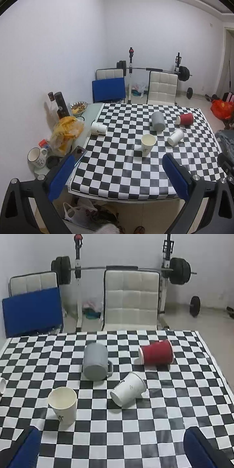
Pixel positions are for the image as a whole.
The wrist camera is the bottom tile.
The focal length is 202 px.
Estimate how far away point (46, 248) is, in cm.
207.7
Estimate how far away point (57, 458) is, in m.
0.492
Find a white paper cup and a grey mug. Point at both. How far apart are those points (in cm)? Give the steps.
White paper cup: at (64, 405), depth ≈ 53.6 cm
Grey mug: at (96, 361), depth ≈ 66.1 cm
Gap in the image plane ≈ 14.8 cm
Depth gap = 66.1 - 53.6 = 12.5 cm
Distance = sqrt(gap in the image plane^2 + depth gap^2) = sqrt(14.8^2 + 12.5^2) = 19.4 cm
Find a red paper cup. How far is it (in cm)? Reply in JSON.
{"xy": [156, 353], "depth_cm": 72.0}
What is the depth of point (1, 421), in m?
0.568
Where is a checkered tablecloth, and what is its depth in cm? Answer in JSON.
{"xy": [129, 446], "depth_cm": 52.4}
